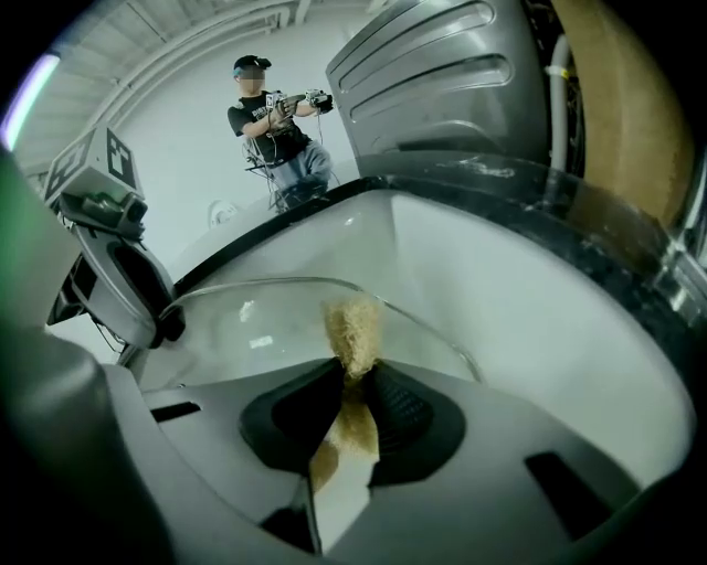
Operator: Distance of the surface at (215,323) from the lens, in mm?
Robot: 140 millimeters
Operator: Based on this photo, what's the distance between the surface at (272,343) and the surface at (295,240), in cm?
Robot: 10.2 centimeters
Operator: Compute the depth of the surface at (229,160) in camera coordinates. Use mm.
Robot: 1178 millimeters
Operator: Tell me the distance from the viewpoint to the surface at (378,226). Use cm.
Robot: 15.7 centimeters
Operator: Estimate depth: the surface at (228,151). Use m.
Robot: 1.142 meters
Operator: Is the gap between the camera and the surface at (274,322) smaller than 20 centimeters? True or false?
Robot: true
